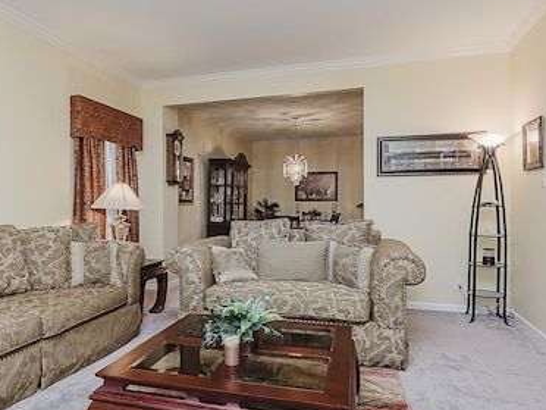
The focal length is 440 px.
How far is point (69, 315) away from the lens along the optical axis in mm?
2557

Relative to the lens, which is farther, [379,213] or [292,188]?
[292,188]

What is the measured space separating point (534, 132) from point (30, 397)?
162 inches

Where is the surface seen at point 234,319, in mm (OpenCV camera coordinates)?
(-178, 495, 1894)

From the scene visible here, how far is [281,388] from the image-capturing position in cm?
162

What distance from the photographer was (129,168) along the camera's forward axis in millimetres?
4962

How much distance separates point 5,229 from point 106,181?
181 centimetres

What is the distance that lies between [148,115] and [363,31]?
2.73 meters

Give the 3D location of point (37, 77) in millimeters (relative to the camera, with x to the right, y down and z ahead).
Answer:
(-2064, -1118, 3574)

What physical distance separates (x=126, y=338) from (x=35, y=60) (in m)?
2.47

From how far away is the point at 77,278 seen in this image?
10.3ft

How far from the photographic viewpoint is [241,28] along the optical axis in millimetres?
3771

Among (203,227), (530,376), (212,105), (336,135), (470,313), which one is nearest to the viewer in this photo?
(530,376)

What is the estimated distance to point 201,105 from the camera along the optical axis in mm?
5570

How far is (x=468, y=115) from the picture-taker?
4578 millimetres

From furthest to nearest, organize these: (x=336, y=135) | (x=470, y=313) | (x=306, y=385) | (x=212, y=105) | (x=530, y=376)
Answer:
1. (x=336, y=135)
2. (x=212, y=105)
3. (x=470, y=313)
4. (x=530, y=376)
5. (x=306, y=385)

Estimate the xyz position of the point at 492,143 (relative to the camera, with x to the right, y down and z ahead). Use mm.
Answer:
(1949, -562, 4173)

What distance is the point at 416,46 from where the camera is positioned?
4.40 meters

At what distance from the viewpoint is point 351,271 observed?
3.33 metres

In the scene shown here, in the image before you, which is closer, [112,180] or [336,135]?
[112,180]

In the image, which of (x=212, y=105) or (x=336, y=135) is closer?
(x=212, y=105)

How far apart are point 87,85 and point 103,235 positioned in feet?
5.19

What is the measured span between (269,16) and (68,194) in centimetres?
245
